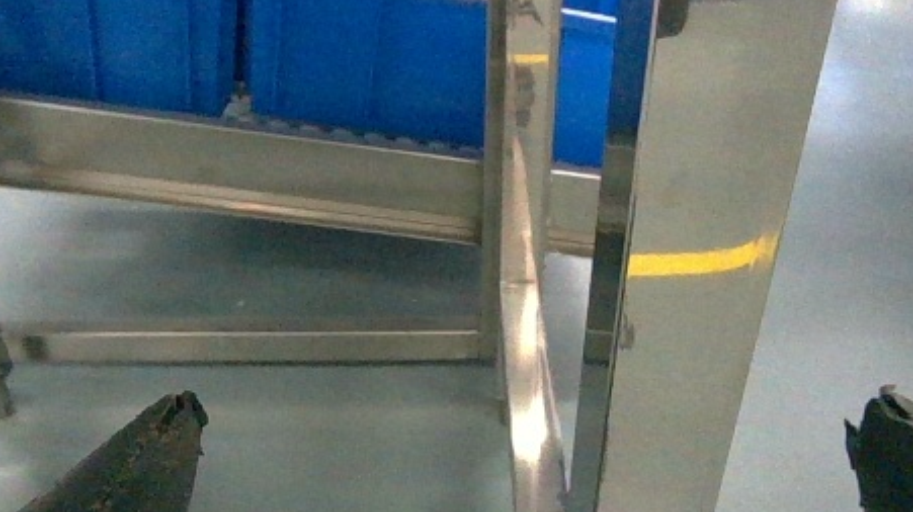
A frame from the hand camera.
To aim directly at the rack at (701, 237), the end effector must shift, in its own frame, down.
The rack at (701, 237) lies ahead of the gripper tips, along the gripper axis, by 0.095 meters.
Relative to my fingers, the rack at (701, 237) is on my right.
